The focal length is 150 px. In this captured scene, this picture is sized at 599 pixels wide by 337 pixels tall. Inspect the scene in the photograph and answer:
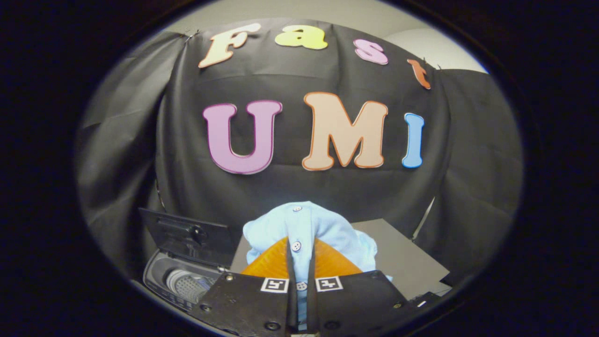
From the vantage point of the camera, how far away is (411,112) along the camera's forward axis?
509 mm

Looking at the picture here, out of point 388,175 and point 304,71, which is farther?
point 388,175

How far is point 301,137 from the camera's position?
50.7cm

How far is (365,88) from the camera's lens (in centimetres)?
46.6

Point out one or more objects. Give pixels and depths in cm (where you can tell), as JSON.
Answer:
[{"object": "small toy washing machine", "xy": [162, 276]}, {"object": "light blue buttoned shirt", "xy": [304, 225], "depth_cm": 14.3}, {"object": "perforated drum", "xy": [186, 283]}, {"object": "thin white pole", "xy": [423, 220], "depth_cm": 71.8}]

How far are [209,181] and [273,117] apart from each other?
37.5 centimetres

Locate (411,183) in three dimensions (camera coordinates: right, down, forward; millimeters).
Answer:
(529, 51, 613)

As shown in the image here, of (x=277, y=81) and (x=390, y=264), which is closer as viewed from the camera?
(x=390, y=264)

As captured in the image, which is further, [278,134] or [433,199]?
[433,199]

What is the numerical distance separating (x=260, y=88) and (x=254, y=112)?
0.341ft

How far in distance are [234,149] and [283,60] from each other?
0.430 m

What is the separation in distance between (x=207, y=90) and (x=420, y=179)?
106.2 cm

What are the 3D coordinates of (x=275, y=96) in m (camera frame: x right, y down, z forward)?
(-0.092, -0.305, 0.452)

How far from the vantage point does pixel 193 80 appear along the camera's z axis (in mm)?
380

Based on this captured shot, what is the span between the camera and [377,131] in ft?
1.700

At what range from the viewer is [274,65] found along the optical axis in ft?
1.349

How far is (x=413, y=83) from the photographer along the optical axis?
1.539ft

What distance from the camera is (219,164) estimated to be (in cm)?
51.7
